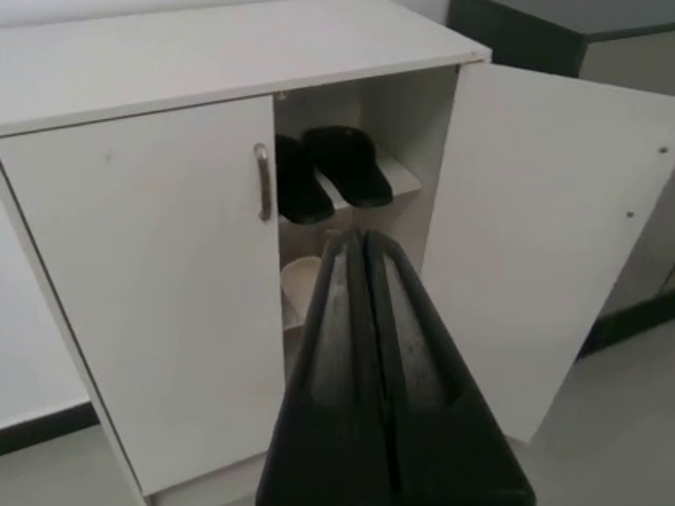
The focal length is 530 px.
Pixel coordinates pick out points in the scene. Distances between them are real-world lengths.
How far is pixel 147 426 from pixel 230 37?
50.1 centimetres

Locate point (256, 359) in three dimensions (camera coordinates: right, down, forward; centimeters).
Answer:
(-11.2, 14.6, 71.8)

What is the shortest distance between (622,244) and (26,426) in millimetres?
1039

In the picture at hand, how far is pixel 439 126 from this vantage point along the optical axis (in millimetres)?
693

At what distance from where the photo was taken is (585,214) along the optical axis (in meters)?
0.649

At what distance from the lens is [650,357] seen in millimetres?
1403

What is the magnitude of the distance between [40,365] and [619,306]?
1206mm

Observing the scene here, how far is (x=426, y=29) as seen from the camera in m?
0.627

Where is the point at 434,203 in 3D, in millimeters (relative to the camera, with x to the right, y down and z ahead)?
(129, -67, 711)

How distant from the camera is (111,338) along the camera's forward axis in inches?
22.31

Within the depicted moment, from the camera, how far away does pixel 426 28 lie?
0.633 m

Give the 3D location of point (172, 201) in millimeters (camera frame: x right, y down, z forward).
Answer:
(-159, -50, 505)

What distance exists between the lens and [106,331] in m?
0.557

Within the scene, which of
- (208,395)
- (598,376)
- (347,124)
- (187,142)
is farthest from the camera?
(598,376)

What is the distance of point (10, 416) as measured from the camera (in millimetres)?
951

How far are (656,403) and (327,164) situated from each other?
42.47 inches

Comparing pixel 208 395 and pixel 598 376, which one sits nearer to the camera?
pixel 208 395

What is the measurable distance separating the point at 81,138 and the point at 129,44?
0.179 meters

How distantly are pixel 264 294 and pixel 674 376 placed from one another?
1.229m

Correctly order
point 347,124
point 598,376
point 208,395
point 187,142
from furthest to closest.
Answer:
point 598,376 > point 347,124 > point 208,395 > point 187,142

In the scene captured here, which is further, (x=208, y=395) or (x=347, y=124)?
(x=347, y=124)

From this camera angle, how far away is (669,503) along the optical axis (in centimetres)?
113.2

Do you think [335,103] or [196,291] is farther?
[335,103]
